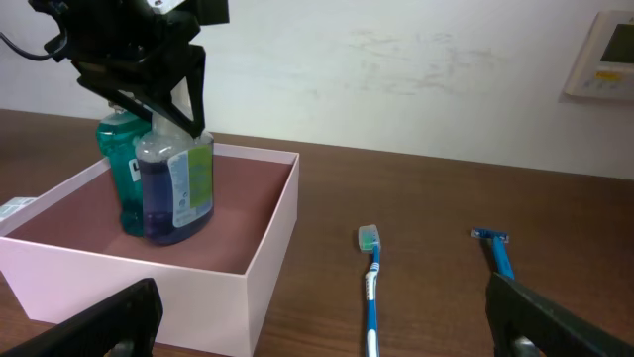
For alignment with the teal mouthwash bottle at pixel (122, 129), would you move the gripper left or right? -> left
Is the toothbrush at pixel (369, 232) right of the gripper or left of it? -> right
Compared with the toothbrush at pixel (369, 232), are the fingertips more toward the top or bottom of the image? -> bottom
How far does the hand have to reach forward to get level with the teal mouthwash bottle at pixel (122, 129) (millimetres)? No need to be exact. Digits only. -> 221
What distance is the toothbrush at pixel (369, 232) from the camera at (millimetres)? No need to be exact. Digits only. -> 374
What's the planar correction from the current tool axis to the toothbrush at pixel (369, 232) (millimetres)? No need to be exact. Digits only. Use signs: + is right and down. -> [62, 142]
